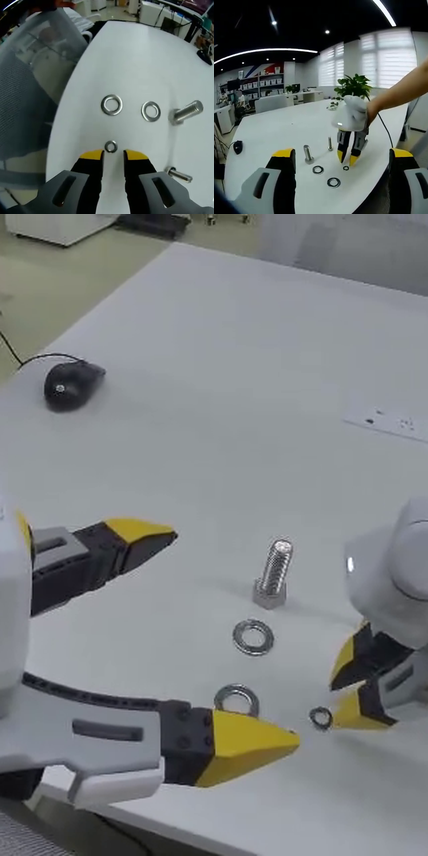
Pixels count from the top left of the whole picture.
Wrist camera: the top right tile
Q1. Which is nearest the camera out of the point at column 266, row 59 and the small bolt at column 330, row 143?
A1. The small bolt at column 330, row 143.

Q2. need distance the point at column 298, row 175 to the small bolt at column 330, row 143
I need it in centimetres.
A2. ~16.7 cm.

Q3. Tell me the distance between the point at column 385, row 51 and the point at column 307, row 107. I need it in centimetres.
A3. ~227.7 cm.

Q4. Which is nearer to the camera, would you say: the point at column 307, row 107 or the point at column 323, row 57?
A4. The point at column 307, row 107.

